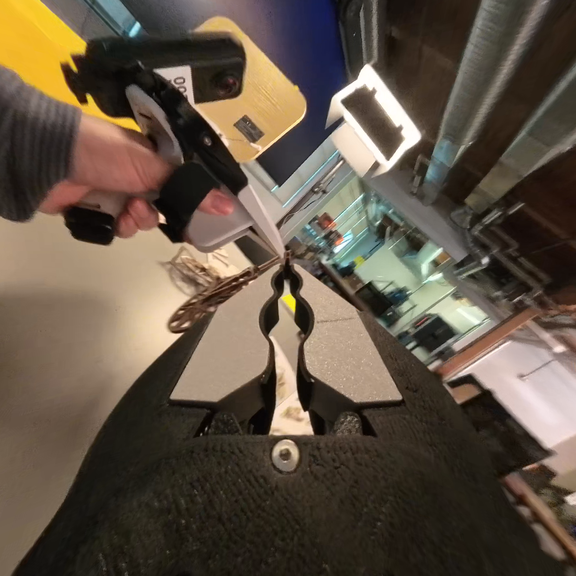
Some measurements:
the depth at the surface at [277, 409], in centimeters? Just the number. 28.2
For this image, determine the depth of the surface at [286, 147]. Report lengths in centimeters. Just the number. 208.5
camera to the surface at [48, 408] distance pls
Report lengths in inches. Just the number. 5.4
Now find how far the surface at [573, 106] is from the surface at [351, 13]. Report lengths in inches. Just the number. 70.1
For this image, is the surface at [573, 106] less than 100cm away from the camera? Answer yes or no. no
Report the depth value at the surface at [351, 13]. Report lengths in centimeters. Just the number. 142.6
